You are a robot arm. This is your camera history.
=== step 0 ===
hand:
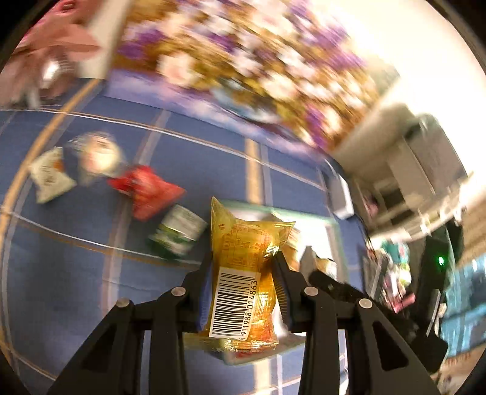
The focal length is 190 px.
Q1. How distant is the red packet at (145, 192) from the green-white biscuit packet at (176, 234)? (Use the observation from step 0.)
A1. 6.6 centimeters

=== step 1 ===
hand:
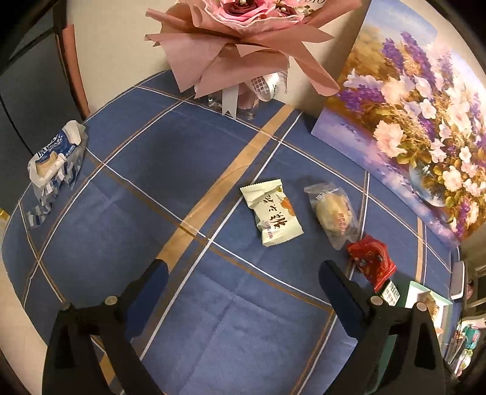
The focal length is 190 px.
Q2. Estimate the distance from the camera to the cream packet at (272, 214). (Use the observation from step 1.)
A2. 23.8 centimeters

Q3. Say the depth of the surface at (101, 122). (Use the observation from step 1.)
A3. 30.5 centimeters

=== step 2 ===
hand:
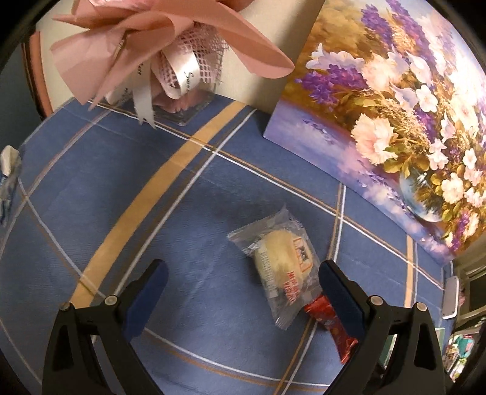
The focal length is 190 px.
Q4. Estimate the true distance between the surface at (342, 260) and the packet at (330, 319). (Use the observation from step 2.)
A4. 9.0 centimeters

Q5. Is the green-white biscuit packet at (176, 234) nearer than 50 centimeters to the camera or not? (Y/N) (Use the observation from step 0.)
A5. Y

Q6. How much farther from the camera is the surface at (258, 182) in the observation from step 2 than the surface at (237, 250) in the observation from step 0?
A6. 12.5 centimeters

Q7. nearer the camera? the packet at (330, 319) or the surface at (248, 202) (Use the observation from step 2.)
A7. the packet at (330, 319)

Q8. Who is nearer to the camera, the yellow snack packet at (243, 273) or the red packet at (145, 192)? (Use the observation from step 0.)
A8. the yellow snack packet

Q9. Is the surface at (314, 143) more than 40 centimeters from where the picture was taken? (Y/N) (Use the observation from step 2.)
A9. N

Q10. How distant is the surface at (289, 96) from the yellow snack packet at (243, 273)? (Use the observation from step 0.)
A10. 37.0 centimeters

